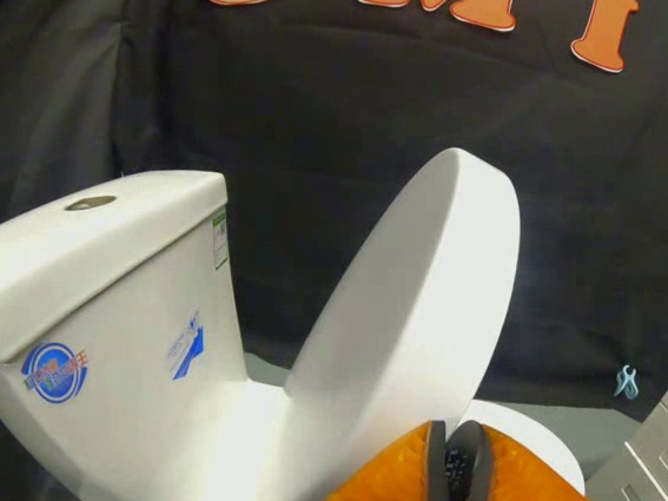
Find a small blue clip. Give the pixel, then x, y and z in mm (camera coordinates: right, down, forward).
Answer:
(627, 382), at (1063, 577, 1054)

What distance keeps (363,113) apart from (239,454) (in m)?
0.858

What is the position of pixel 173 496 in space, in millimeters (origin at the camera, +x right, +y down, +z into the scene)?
(-187, 262, 283)

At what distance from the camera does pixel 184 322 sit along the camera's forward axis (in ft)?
1.156

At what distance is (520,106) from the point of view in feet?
2.784

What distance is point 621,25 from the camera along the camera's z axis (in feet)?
2.295

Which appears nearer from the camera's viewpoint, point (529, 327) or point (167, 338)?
point (167, 338)

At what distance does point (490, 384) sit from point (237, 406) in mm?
937

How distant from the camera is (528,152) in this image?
35.03 inches

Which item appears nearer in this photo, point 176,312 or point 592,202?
point 176,312

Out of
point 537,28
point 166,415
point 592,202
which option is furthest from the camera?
point 592,202

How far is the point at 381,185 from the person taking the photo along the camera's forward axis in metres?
0.975

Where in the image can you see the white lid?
(409, 317)

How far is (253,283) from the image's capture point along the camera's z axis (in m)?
1.146

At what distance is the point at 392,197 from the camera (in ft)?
3.221

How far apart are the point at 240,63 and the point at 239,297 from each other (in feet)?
2.524

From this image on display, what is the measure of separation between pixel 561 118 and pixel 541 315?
68.8 centimetres

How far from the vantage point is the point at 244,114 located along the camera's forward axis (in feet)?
3.157

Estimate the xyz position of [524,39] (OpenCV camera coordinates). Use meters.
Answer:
(0.436, -0.651, 0.777)
